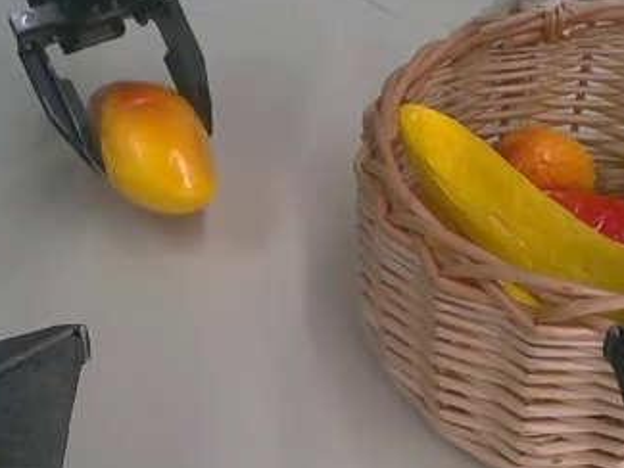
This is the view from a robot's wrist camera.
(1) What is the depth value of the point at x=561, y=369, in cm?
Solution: 21.9 centimetres
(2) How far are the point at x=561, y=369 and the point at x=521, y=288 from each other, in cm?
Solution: 2.7 centimetres
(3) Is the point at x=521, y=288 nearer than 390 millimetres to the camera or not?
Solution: Yes
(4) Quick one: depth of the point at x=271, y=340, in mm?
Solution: 337 millimetres
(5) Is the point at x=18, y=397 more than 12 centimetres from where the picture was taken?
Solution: No
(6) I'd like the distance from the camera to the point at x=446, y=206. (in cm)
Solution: 29.2 centimetres
